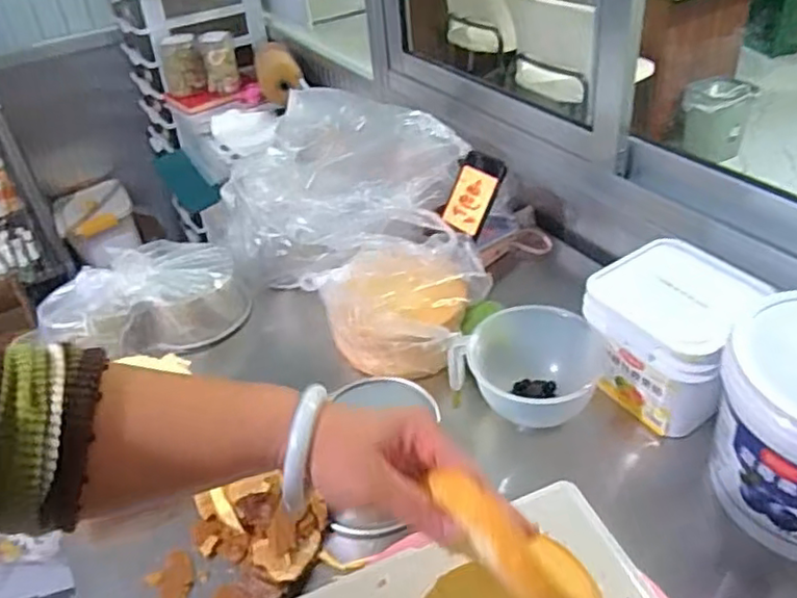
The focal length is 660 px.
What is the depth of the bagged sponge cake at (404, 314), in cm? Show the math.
Endpoints: (318, 289), (489, 289)
True span ≈ 22.8 cm
Span in pixels = 489 − 318 = 171 px
Depth = focal length × true span ÷ span in pixels = 660 × 22.8 ÷ 171 = 88.0 cm
